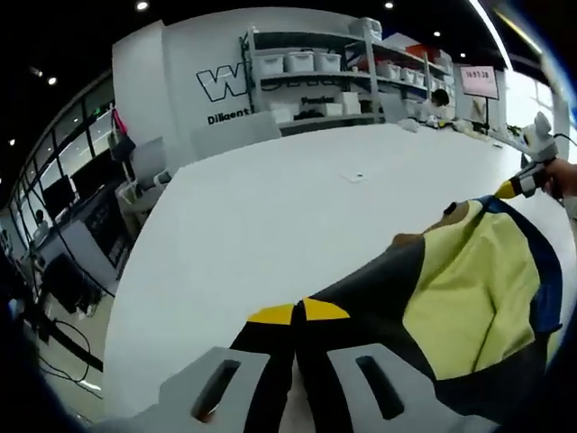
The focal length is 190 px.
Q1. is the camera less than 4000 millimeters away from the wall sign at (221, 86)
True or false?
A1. true

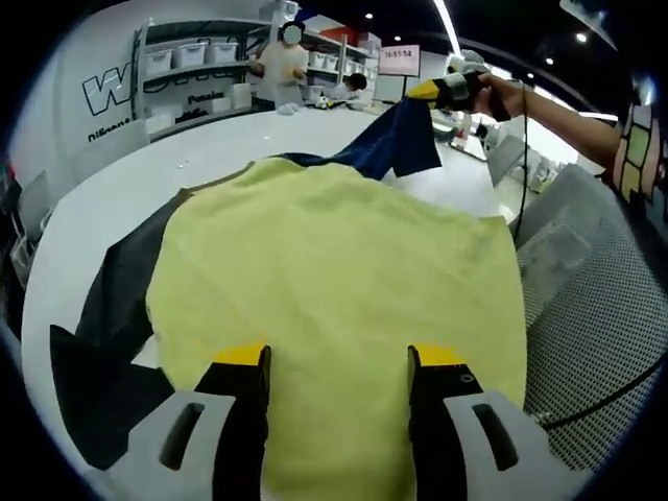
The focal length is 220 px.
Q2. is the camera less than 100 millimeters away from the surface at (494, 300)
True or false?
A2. false

